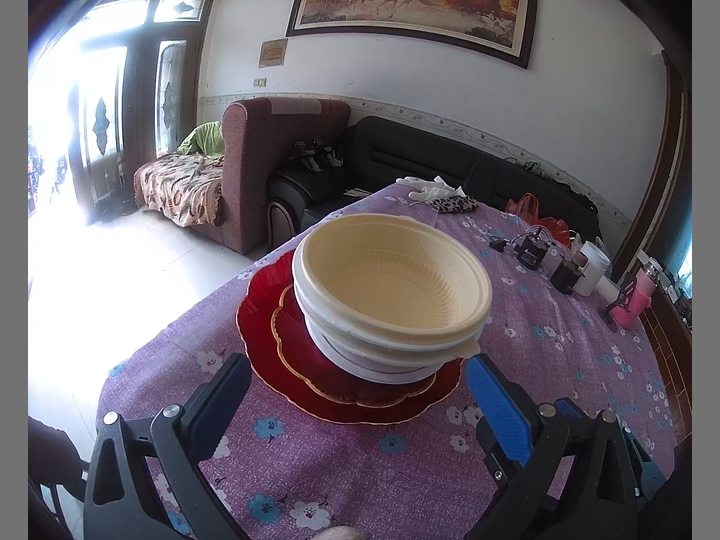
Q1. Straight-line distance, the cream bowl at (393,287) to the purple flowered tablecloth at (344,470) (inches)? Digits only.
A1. 6.4

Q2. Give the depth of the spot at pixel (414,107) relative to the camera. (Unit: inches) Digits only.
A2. 57.8

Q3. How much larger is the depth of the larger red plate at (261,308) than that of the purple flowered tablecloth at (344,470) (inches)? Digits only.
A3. 2.5

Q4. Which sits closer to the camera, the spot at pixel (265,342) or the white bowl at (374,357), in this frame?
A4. white bowl at (374,357)

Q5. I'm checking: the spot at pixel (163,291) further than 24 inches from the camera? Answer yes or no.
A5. Yes

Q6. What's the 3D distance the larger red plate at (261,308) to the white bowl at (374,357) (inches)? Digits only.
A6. 4.8

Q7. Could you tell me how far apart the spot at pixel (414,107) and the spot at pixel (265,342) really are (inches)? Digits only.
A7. 72.9

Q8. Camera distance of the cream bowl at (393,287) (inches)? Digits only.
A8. 9.1

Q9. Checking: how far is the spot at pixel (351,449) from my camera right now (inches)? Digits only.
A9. 6.3

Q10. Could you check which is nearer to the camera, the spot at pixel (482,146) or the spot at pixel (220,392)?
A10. spot at pixel (220,392)

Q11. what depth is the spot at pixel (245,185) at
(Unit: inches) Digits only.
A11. 46.0

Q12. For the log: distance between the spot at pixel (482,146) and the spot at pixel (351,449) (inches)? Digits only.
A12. 71.8

